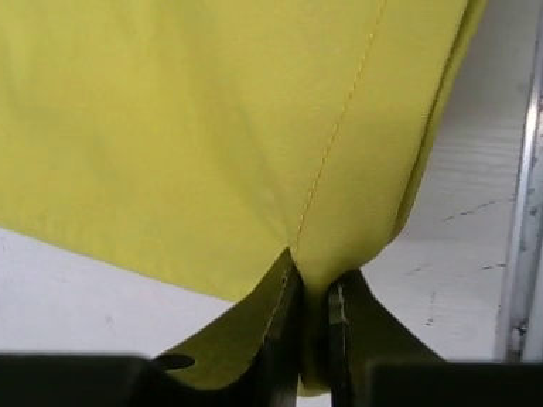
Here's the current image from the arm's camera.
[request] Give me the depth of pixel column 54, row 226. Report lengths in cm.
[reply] 30.9
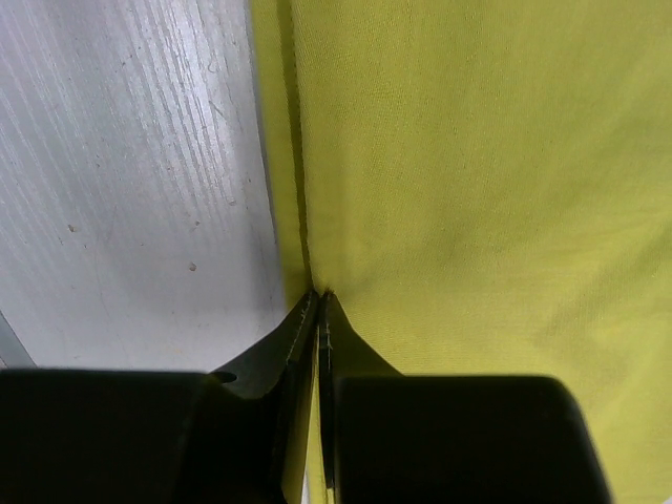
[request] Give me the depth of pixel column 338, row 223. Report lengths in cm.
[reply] 13.4
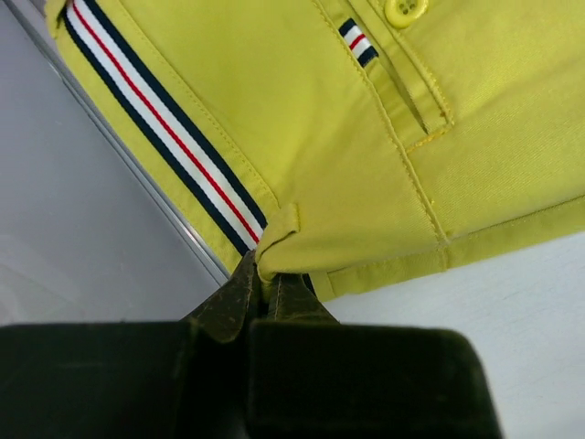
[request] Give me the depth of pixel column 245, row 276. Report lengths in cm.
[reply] 11.4
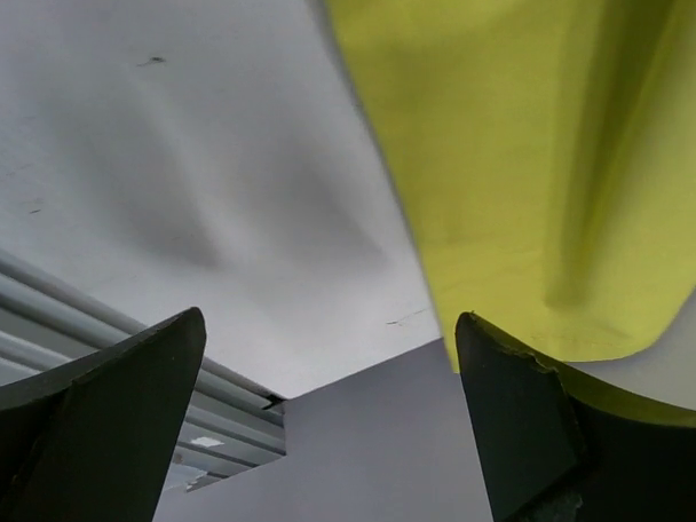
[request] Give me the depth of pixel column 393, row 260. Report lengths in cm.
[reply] 17.7
